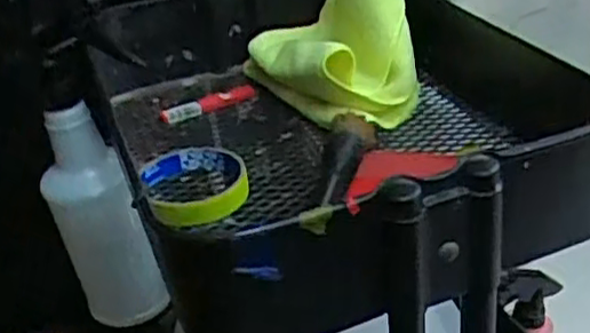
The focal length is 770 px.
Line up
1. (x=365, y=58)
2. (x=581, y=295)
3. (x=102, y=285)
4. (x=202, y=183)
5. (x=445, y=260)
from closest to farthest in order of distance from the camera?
(x=445, y=260)
(x=202, y=183)
(x=365, y=58)
(x=102, y=285)
(x=581, y=295)

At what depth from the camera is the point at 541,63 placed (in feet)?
1.84

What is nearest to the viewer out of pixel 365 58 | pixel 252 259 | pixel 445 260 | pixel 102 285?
pixel 252 259

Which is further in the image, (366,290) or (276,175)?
(276,175)

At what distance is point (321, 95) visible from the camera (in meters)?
0.65

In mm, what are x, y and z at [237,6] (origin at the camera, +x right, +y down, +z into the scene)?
(-57, -160, 771)

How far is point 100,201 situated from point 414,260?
356mm

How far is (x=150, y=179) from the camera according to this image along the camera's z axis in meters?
0.60

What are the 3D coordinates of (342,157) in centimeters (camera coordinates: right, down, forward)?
(3.6, -0.7, 57.6)

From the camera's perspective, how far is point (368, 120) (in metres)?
0.62

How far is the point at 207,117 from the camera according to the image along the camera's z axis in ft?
2.35

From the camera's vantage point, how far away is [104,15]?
67.4 cm

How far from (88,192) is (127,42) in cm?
13.9

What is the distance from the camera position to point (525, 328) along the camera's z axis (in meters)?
0.72

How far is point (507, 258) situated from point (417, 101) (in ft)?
0.78

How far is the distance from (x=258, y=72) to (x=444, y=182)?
37.1 cm

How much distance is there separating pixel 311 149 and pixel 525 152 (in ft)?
0.71

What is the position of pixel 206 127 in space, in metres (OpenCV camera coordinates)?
(-0.081, -0.036, 0.708)

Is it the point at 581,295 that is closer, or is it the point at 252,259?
the point at 252,259

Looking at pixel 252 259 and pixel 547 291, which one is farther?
pixel 547 291

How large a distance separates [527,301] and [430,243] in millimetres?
335

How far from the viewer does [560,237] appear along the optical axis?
471 mm

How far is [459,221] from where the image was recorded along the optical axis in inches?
16.55
